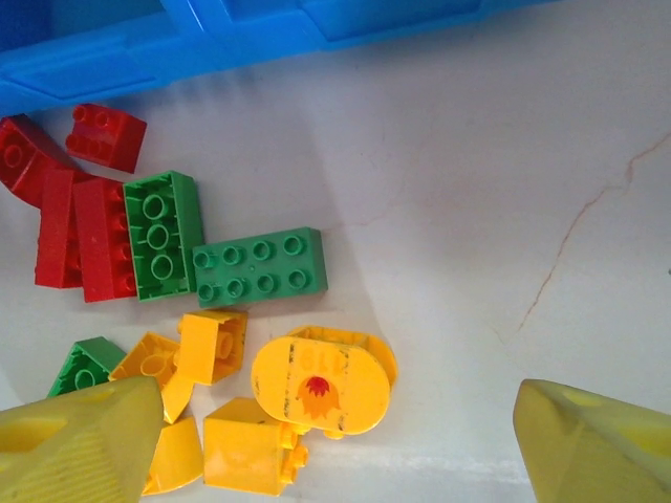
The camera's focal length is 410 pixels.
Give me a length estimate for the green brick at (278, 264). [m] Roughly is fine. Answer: 0.06 meters
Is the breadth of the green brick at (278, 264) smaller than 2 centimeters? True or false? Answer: False
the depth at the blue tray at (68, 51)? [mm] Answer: 188 millimeters
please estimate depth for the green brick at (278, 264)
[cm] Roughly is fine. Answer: 20 centimeters
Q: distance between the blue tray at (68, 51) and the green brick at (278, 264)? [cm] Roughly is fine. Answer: 14 centimeters
